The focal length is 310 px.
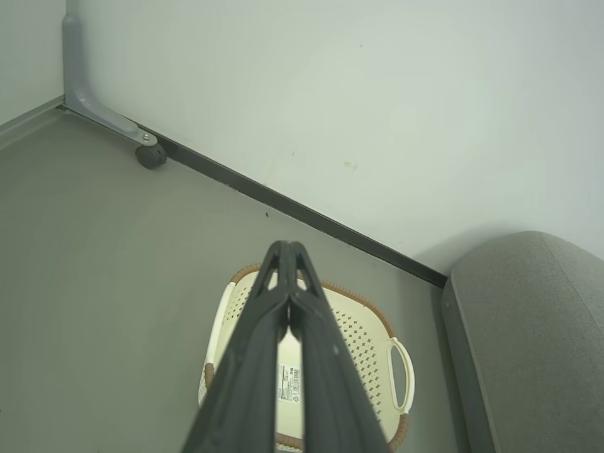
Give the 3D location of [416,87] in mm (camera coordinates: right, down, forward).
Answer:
(211, -255, 576)

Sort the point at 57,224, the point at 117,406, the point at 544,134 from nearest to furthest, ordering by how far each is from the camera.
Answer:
1. the point at 117,406
2. the point at 57,224
3. the point at 544,134

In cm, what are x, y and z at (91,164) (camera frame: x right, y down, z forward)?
(-44.1, -13.1, 61.2)

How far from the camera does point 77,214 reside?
0.527 metres

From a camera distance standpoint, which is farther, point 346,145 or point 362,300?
point 346,145

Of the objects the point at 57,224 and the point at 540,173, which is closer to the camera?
the point at 57,224

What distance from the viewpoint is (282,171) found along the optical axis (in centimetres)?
72.2

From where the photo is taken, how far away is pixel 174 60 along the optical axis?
59.3 centimetres

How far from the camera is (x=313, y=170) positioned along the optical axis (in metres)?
0.713

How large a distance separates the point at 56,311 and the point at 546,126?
2.927 feet

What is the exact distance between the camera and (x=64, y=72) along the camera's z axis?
57.3 centimetres

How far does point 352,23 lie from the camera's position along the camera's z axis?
526 millimetres

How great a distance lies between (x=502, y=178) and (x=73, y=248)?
0.841 meters

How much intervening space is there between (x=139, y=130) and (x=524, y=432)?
2.981 ft

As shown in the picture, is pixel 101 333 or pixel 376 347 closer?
pixel 101 333

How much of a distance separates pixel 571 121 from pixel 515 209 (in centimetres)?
20.4

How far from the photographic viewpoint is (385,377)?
18.79 inches

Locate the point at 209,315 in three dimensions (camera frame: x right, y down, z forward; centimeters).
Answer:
(-16.2, 15.8, 52.6)

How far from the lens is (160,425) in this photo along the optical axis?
0.389m

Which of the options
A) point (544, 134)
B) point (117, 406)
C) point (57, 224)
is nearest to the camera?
point (117, 406)

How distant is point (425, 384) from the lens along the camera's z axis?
653 mm

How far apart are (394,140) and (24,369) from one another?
2.370ft

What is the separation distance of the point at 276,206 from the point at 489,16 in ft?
1.774
